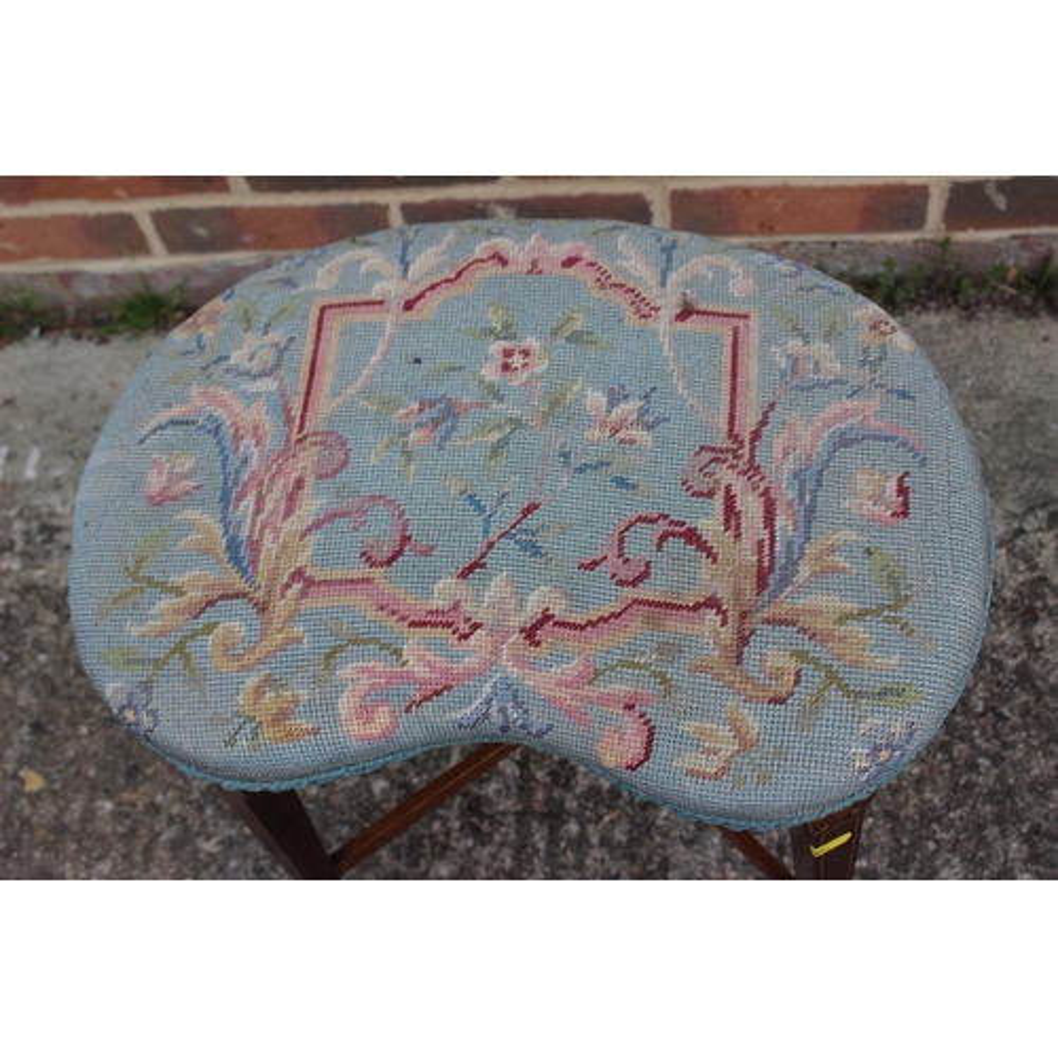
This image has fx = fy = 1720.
The distance from the camera to the red brick seen at (800, 210) is 57.2 inches.
The distance from the camera to the embroidered seat cover is 39.0 inches.
The distance from the camera to pixel (352, 673) is 38.2 inches.
The distance from the camera to pixel (627, 511) is 39.0 inches.
The distance from the camera to pixel (557, 625) is 38.1 inches.
The distance from the camera to pixel (37, 299) is 63.0 inches.
The embroidered seat cover seen at (540, 521) and the red brick seen at (800, 210) are 22.7 inches apart.
